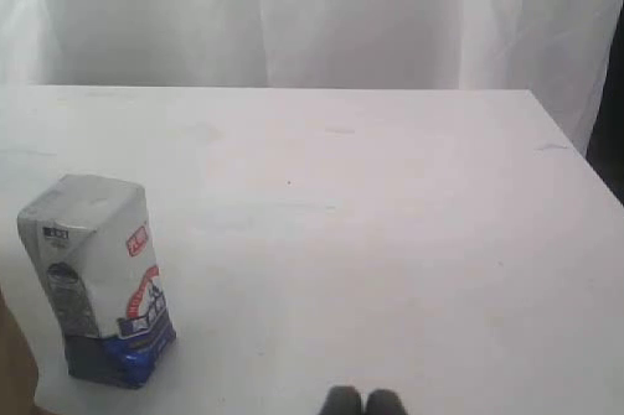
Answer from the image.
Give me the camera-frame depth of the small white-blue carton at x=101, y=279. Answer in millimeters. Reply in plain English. In camera coordinates, the small white-blue carton at x=101, y=279 has a depth of 295 millimeters.
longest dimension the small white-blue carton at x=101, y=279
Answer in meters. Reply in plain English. In the real world, the longest dimension of the small white-blue carton at x=101, y=279 is about 0.115 meters.
